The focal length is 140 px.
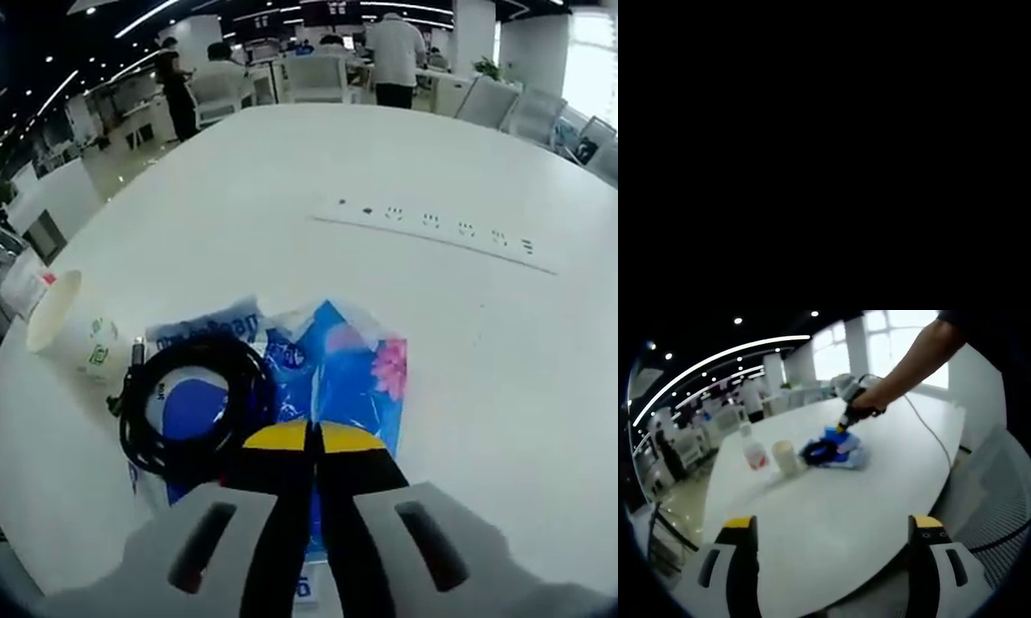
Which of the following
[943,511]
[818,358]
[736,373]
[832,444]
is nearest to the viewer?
[943,511]

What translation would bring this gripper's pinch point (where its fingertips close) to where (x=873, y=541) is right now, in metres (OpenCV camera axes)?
(0.076, 0.089, 0.075)

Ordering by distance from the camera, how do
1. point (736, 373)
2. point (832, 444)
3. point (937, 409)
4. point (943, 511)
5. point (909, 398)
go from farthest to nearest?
1. point (736, 373)
2. point (909, 398)
3. point (937, 409)
4. point (832, 444)
5. point (943, 511)

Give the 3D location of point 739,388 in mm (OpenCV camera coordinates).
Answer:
(-1790, -1415, 1930)

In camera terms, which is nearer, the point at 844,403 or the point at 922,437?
the point at 922,437

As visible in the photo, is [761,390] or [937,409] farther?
[761,390]

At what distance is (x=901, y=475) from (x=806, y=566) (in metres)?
0.30

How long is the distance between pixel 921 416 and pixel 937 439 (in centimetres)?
33.2

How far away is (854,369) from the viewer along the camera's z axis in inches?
108.47

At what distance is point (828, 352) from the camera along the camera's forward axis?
3158mm

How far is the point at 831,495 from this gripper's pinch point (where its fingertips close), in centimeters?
18.0

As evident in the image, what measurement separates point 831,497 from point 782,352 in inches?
273.25

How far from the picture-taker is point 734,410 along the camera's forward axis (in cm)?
171.3

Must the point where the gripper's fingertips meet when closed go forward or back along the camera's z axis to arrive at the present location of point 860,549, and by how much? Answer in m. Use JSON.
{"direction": "forward", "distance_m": 0.066}

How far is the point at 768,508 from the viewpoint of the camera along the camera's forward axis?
28.2 centimetres

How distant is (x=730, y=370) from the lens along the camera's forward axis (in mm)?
3681

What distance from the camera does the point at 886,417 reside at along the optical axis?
696 millimetres

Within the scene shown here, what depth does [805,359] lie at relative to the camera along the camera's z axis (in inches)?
159.35

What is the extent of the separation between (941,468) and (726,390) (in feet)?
11.41

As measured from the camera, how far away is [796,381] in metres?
5.08

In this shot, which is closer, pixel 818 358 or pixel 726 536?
pixel 726 536

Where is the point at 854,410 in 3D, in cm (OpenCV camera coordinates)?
(6.3, -14.1, 35.3)

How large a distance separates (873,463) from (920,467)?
141 millimetres

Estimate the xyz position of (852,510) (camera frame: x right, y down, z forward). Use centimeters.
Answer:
(4.4, 10.0, 26.2)

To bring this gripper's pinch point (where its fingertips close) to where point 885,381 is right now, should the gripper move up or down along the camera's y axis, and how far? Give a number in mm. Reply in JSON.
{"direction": "up", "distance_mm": 234}

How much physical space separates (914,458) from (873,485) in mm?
182

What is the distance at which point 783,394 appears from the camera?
110.54 inches
